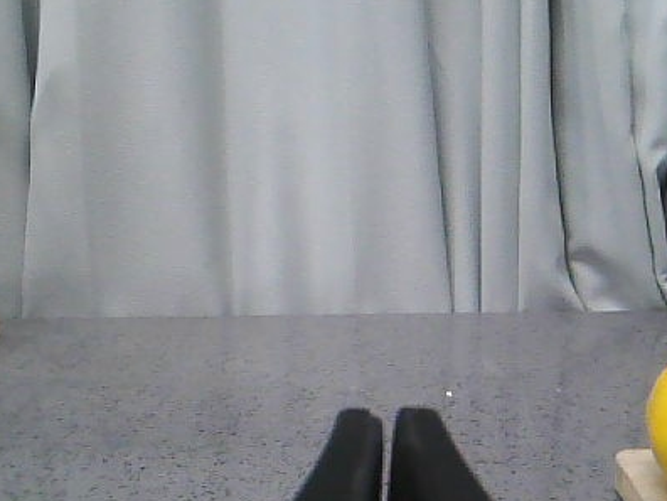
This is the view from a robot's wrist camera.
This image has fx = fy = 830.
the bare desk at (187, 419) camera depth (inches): 20
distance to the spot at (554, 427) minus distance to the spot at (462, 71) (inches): -9
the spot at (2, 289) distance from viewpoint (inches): 30
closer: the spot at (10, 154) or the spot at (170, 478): spot at (170, 478)
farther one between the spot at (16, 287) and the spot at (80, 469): spot at (16, 287)
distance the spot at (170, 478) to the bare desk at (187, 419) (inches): 3
